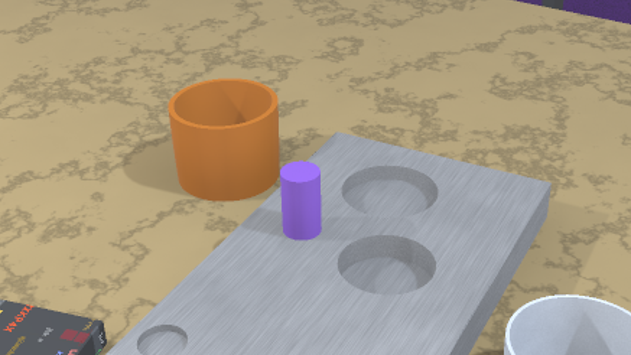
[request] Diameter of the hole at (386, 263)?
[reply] 4.7 cm.
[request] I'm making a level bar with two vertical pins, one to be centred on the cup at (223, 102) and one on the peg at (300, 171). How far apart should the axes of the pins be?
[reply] 10.3 cm.
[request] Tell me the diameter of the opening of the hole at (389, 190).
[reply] 5.2 cm.
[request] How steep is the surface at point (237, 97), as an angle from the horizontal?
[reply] 89°.
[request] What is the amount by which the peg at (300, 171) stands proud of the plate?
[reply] 3.4 cm.
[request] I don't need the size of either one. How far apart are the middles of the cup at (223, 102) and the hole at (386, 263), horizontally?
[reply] 14.9 cm.
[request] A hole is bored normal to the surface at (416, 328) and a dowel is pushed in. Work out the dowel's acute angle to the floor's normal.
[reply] 0°.
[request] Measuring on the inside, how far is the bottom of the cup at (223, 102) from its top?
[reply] 4.6 cm.
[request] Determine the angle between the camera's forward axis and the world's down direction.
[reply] 58°.
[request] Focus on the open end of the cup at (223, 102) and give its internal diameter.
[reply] 5.7 cm.
